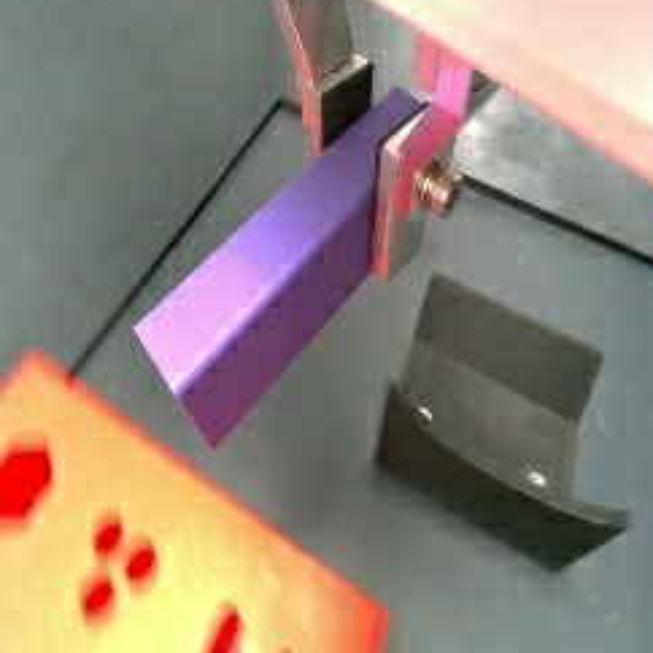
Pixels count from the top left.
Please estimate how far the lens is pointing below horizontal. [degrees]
About 56°
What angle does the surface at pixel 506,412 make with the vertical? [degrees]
About 89°
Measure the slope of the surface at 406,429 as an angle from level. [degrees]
About 89°
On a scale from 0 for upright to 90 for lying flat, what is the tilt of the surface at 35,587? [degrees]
About 89°
